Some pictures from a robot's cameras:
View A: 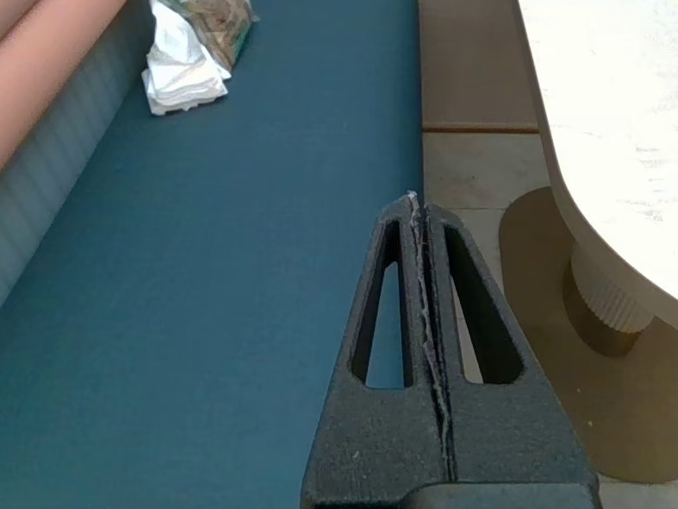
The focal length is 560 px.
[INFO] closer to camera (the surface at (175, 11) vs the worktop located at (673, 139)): worktop located at (673, 139)
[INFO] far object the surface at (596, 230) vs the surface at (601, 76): surface at (601, 76)
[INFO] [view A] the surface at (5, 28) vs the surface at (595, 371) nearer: surface at (5, 28)
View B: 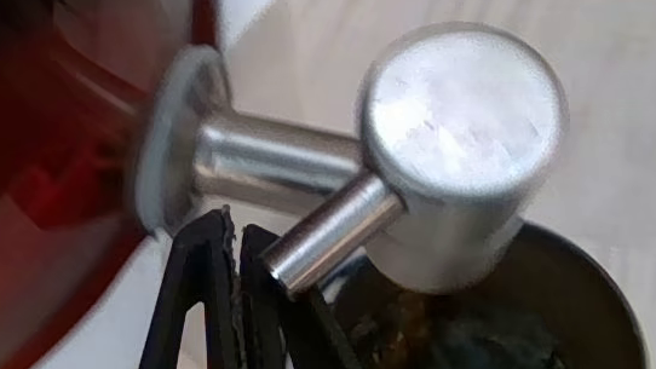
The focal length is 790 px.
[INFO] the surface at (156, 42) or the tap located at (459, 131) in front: tap located at (459, 131)
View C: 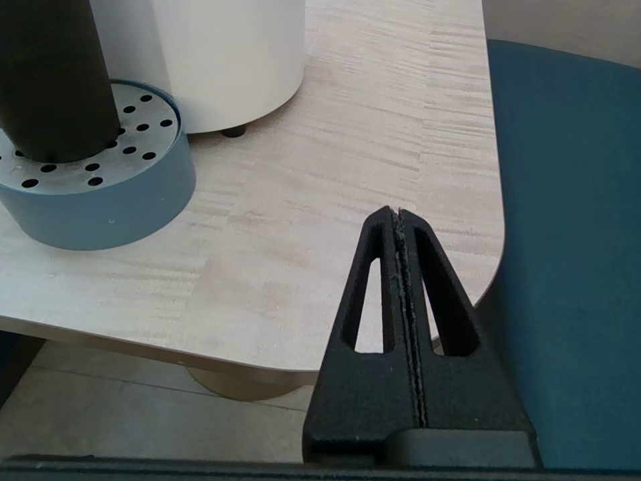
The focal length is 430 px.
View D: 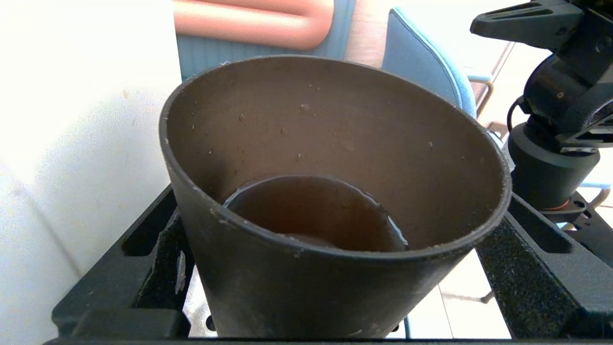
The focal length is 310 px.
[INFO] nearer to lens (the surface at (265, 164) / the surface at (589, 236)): surface at (265, 164)
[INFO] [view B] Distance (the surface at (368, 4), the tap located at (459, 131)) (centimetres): 35
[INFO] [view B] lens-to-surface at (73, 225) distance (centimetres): 12
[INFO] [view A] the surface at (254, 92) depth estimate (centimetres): 102
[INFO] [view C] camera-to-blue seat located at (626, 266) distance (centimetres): 64
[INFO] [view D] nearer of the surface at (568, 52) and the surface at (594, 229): surface at (568, 52)
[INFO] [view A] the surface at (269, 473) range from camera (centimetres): 57
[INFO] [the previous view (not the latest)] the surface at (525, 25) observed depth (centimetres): 114
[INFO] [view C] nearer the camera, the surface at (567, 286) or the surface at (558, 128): surface at (567, 286)
